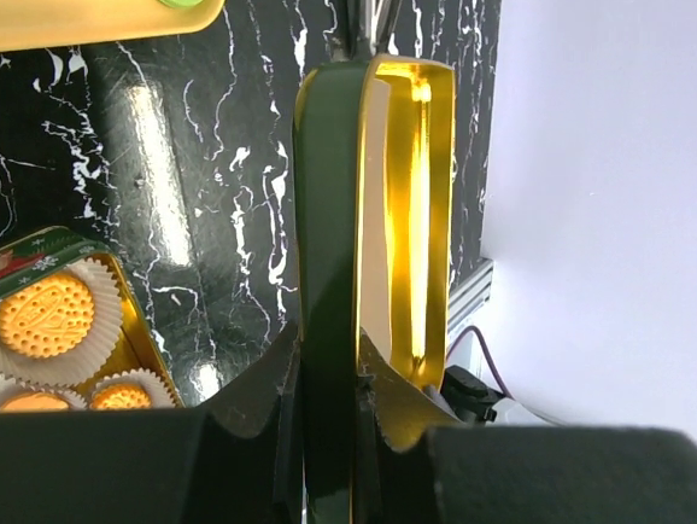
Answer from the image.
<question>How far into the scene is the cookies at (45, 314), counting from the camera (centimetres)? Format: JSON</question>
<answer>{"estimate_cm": 25.1}</answer>
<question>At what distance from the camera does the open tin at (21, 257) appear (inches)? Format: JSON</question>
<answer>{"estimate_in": 8.9}</answer>
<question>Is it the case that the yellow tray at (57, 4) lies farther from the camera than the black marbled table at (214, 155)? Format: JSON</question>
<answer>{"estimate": false}</answer>
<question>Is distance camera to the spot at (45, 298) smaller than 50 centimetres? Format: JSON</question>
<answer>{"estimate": true}</answer>
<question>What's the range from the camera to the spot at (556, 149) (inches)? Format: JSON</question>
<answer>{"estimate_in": 27.3}</answer>
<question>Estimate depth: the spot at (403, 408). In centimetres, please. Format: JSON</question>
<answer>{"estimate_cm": 7.6}</answer>
